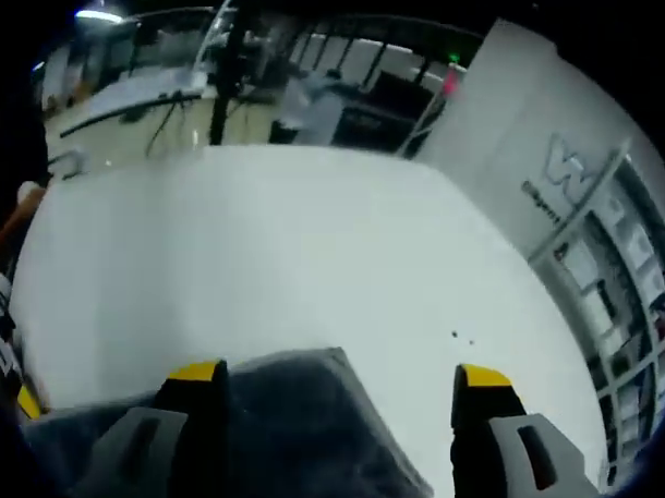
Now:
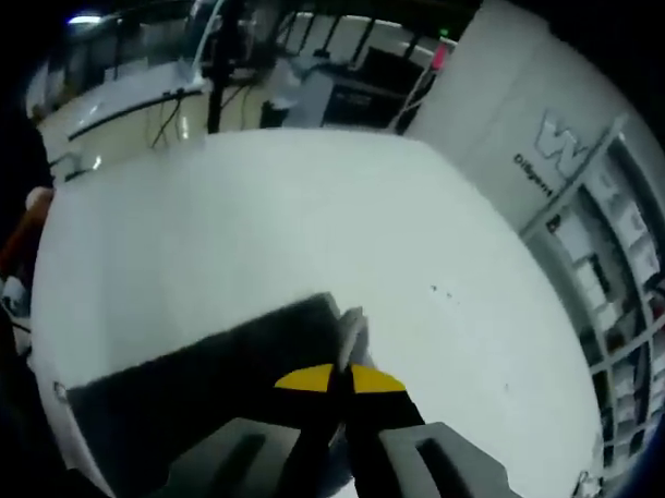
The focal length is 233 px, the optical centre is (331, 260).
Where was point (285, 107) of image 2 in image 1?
[294, 127]
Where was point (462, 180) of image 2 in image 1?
[476, 208]
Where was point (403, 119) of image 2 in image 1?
[413, 144]
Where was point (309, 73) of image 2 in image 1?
[319, 93]
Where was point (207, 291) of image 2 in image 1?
[186, 331]
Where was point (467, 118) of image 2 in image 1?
[476, 144]
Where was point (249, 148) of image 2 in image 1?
[251, 163]
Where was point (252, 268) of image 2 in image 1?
[241, 307]
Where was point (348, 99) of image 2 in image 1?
[358, 122]
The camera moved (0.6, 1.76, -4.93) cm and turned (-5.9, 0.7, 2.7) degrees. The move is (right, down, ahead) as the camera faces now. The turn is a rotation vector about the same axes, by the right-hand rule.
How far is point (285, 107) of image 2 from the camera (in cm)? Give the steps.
In image 1: (294, 127)
Lens distortion: too large to triangulate
Estimated depth ≈ 175.7 cm
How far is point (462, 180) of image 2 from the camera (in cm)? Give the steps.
In image 1: (476, 208)
Lens distortion: too large to triangulate
Estimated depth ≈ 69.5 cm
